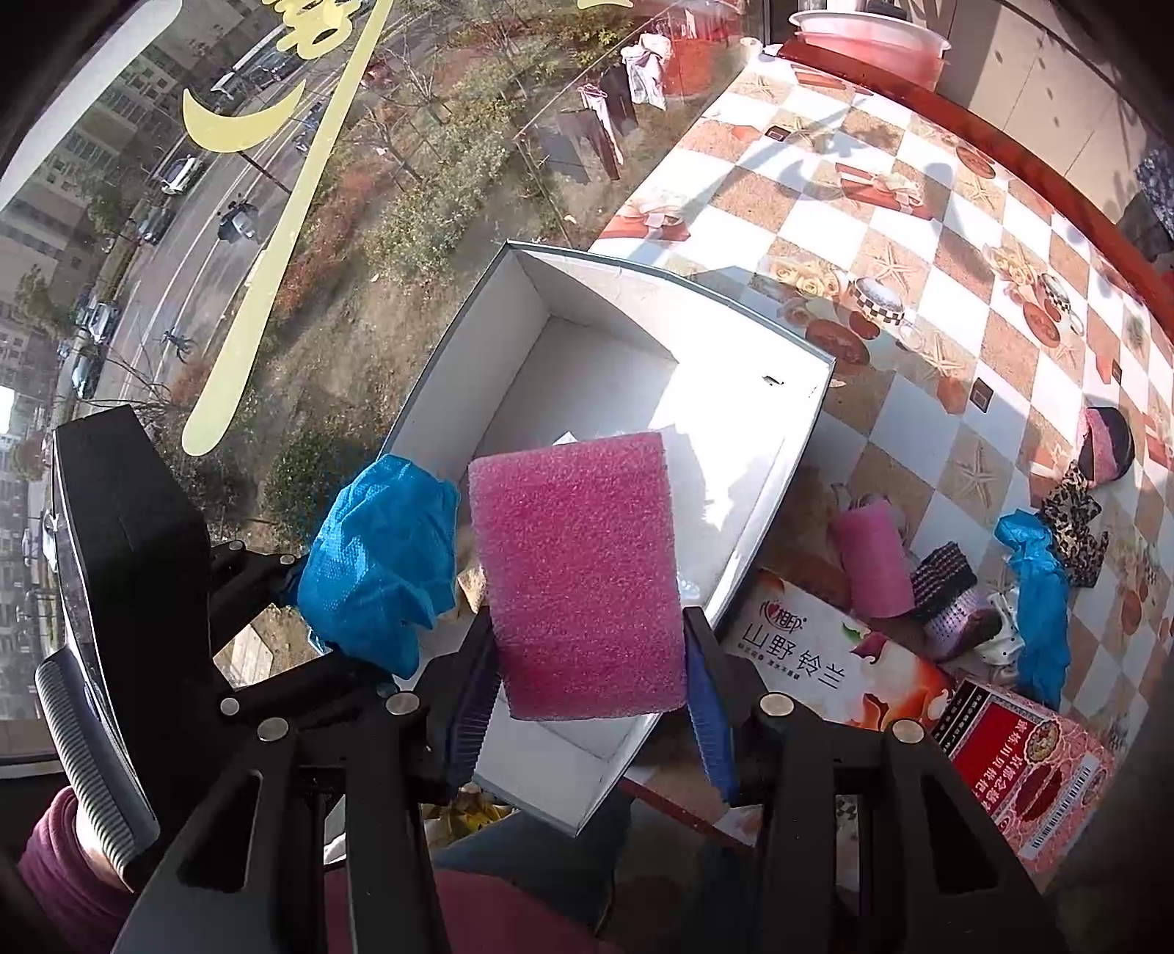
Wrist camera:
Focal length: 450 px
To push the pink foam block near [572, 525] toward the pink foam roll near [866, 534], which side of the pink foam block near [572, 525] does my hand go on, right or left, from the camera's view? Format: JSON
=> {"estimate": "left"}
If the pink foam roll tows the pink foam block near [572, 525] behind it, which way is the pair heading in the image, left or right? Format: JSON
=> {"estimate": "right"}
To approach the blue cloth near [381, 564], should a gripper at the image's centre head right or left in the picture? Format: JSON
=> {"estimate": "left"}
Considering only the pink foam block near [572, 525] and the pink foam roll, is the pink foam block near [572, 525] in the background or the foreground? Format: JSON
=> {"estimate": "the foreground"}
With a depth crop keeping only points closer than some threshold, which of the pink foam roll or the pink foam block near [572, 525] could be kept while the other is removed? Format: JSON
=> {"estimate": "the pink foam block"}
